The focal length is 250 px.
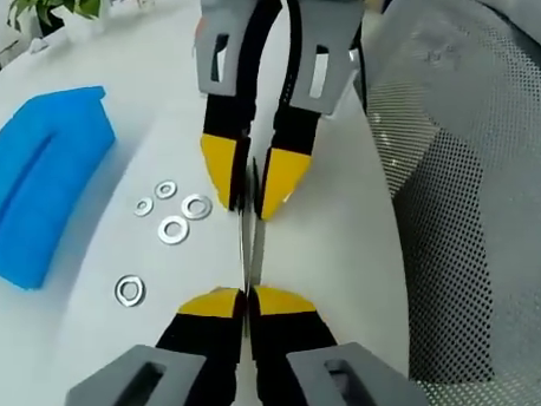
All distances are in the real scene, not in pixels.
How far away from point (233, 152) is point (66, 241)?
134 millimetres

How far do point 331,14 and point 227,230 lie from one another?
0.131 m

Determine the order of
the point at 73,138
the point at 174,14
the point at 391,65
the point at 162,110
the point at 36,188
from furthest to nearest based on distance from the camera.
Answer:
the point at 174,14 > the point at 391,65 > the point at 162,110 > the point at 73,138 > the point at 36,188

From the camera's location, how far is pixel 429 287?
0.144 m

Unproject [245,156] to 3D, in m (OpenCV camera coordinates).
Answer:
(-0.014, -0.027, 0.140)

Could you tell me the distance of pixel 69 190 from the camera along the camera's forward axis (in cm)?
13.6

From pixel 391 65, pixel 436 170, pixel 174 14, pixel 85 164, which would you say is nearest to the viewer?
pixel 85 164

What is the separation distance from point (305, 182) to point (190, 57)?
0.258m

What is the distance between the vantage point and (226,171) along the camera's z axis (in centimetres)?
13.4

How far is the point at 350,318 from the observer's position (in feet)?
0.395

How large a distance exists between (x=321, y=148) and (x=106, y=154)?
0.599ft

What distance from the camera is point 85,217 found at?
14.3 centimetres

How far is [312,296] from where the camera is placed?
12.7 cm

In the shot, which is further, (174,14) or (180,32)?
(174,14)

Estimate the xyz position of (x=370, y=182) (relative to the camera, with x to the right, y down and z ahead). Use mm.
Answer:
(74, -14, 174)

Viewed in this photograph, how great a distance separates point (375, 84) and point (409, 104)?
61mm

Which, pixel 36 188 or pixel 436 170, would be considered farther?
pixel 436 170

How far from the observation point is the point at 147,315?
11.4 cm

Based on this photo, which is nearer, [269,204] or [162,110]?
[269,204]

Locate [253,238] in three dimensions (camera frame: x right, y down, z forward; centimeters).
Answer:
(-1.0, 2.1, 14.6)

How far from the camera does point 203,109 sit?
0.217 metres

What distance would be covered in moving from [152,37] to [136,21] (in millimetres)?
234

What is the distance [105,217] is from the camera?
0.145 m
